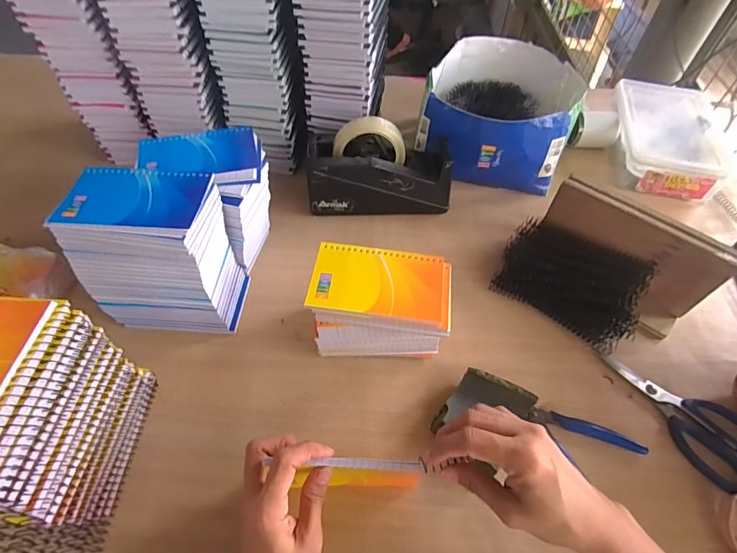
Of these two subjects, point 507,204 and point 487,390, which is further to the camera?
point 507,204

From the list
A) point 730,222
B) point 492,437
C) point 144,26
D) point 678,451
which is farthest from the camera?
point 730,222

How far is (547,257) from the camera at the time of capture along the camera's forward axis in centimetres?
54.4

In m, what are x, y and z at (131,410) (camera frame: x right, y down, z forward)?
(-0.236, 0.133, 0.404)

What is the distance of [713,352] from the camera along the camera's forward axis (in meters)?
0.504

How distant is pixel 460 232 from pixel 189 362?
0.406 metres

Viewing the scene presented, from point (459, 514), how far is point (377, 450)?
9.6 centimetres

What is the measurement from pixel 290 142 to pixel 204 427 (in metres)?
0.430

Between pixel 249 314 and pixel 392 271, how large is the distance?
20.4 cm

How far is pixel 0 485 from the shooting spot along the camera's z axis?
0.849 ft

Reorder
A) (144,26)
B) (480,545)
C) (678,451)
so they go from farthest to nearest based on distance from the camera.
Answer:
(144,26)
(678,451)
(480,545)

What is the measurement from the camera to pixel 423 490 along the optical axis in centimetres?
39.3

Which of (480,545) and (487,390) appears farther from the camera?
(487,390)

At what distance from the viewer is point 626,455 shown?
0.428 meters

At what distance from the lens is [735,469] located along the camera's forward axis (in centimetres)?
41.6

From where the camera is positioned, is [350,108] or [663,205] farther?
[663,205]

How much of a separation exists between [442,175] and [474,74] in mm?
294

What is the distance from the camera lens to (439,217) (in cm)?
62.8

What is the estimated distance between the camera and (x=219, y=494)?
39.7 centimetres

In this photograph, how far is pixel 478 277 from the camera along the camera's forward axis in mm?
551

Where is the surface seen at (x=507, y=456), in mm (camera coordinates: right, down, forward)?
(97, 127, 285)

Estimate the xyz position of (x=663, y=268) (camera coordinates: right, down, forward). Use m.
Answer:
(0.357, -0.009, 0.491)

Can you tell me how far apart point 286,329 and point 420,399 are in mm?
183
